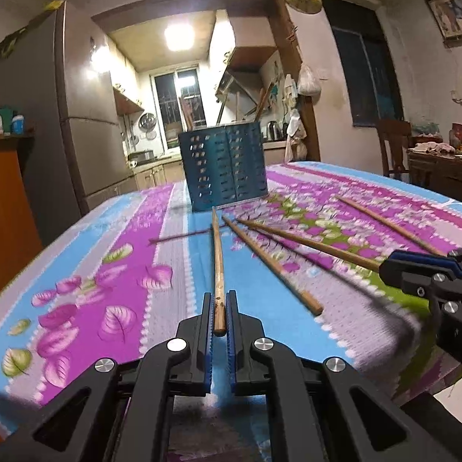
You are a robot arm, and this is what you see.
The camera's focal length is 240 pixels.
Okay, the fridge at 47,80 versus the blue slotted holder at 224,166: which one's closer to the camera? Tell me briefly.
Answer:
Going with the blue slotted holder.
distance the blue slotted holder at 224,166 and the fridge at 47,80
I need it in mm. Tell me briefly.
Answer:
Approximately 988 mm.
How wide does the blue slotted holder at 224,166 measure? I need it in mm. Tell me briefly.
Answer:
The blue slotted holder at 224,166: about 140 mm.
